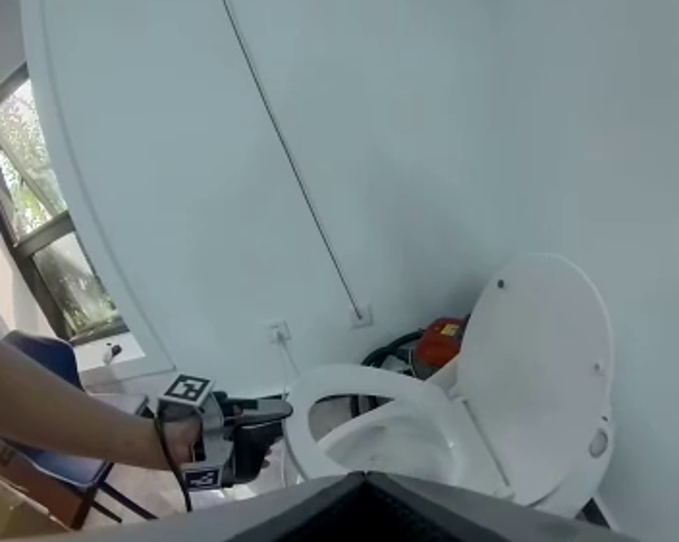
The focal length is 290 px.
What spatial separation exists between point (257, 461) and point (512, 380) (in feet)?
1.53

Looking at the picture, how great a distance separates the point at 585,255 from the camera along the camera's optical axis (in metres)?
0.63

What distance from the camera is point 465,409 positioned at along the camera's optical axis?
58.2 cm

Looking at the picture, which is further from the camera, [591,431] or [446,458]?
[446,458]

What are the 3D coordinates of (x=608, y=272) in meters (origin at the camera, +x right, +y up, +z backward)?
(0.640, 0.028, -0.547)

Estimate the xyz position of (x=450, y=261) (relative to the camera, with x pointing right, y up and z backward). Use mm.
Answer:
(411, 45, -1058)

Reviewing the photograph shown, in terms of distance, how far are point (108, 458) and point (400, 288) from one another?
39.04 inches

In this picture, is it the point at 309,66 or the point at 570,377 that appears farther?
the point at 309,66

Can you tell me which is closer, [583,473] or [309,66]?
[583,473]

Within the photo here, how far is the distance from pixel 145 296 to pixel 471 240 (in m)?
1.30

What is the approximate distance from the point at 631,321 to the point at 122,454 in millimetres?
971

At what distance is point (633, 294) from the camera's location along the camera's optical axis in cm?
46.9

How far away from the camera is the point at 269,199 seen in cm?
99.5

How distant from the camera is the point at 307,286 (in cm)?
109.5

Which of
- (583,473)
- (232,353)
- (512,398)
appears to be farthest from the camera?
(232,353)

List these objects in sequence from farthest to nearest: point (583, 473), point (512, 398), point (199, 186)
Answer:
point (199, 186), point (512, 398), point (583, 473)

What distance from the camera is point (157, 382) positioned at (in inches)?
49.57

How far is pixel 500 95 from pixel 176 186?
1124mm

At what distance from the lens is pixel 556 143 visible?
0.68 meters

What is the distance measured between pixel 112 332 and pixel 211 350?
80.1 centimetres

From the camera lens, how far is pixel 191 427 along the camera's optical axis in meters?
0.34

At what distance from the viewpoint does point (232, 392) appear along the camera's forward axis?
125.6cm

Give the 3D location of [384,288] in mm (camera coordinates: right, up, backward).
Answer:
(170, -63, -1097)
